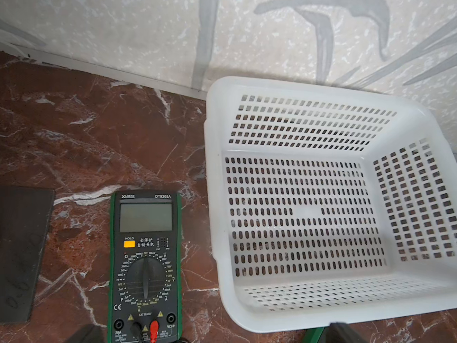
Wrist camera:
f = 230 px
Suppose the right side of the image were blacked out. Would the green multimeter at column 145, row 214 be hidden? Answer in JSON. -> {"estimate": "no"}
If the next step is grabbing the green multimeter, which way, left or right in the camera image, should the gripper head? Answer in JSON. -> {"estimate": "left"}
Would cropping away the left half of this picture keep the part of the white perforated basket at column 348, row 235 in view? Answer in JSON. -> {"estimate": "yes"}
